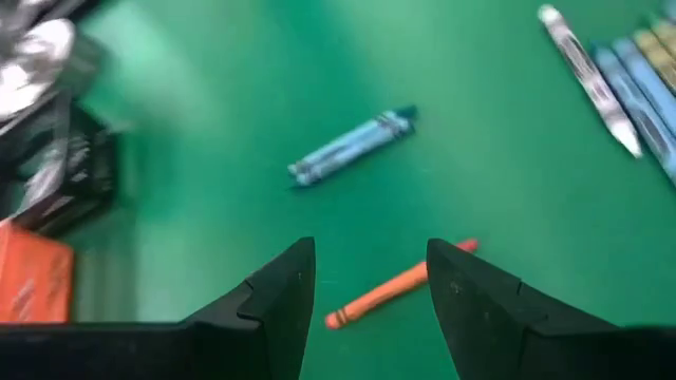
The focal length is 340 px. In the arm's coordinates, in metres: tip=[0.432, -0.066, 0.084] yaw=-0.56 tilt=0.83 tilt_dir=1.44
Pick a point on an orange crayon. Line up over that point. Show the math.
Orange crayon: at (407, 281)
Where the gripper would land: (426, 283)
Error right in the picture ~ -0.009 m
Error up in the picture ~ 0.001 m
Picture right, in the arm's axes = (cos(yaw), sin(yaw)) = (cos(-0.56), sin(-0.56)) = (0.847, -0.531)
Picture up, in the arm's axes = (-sin(yaw), cos(yaw)) = (0.531, 0.847)
Move = error right * picture right + error up * picture up = -0.009 * (0.847, -0.531) + 0.001 * (0.531, 0.847) = (-0.007, 0.006) m
New position = tip + move = (0.432, -0.066) + (-0.007, 0.006) = (0.425, -0.060) m
Distance to move = sqrt((-0.007)**2 + 0.006**2) = 0.009 m
Already lined up (within 0.02 m)? 0.009 < 0.02, so yes
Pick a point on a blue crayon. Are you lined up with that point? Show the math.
Blue crayon: at (656, 133)
Where the gripper would land: (426, 283)
Error right in the picture ~ 0.112 m
Error up in the picture ~ 0.059 m
Picture right, in the arm's axes = (cos(yaw), sin(yaw)) = (cos(-0.56), sin(-0.56)) = (0.847, -0.531)
Picture up, in the arm's axes = (-sin(yaw), cos(yaw)) = (0.531, 0.847)
Move = error right * picture right + error up * picture up = 0.112 * (0.847, -0.531) + 0.059 * (0.531, 0.847) = (0.126, -0.009) m
New position = tip + move = (0.432, -0.066) + (0.126, -0.009) = (0.558, -0.075) m
Distance to move = sqrt(0.126**2 + (-0.009)**2) = 0.126 m
Lined up (within 0.02 m)? 0.126 >= 0.02, so no
